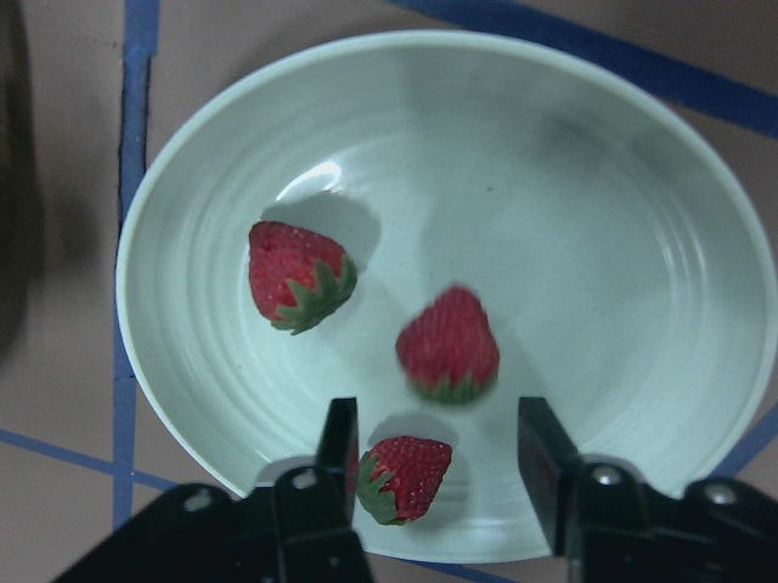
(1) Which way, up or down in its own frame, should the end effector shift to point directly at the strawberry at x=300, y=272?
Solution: up
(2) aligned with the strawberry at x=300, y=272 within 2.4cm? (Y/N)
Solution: N
